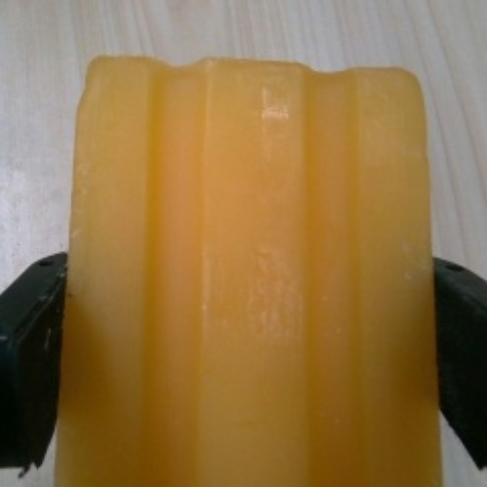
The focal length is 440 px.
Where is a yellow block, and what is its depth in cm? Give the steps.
Pixel: (250, 374)
Edge pixels: (70, 272), (431, 272)
Span in the image = 431 − 70 = 361 px
Physical span ≈ 6.8 cm
Distance from the camera = focal length × physical span / span in the image = 440 × 6.8 / 361 = 8.3 cm
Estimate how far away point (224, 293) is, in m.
0.08
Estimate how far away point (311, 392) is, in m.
0.08
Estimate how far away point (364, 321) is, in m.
0.08
